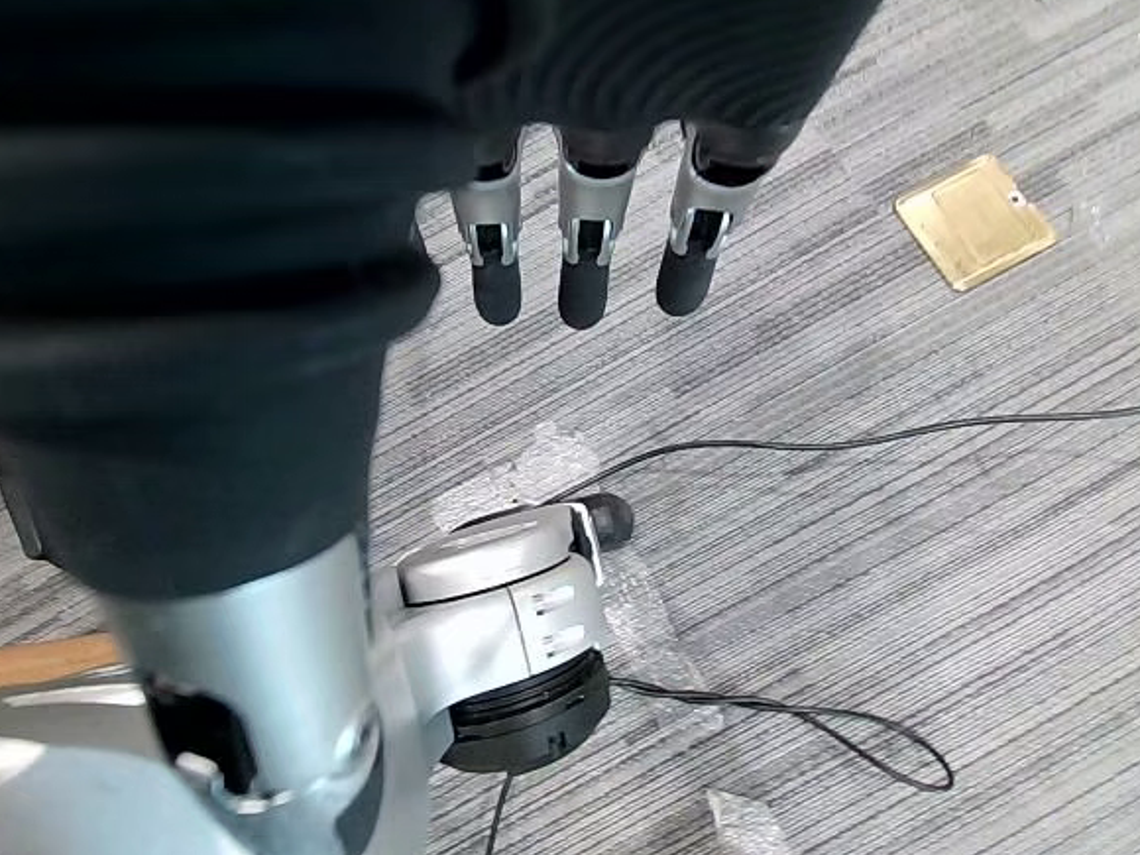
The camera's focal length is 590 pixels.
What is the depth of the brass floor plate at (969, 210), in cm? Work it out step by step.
Actual size ≈ 12.3 cm
Endpoints: (951, 176), (1003, 273)
Apparent size = √((1003 - 951)² + (273 - 176)²) = 110 px
Depth = focal length · actual size / apparent size = 590 · 12.3 / 110 = 66.0 cm
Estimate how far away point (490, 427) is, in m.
0.691
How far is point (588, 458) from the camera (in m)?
0.670
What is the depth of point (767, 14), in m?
0.063
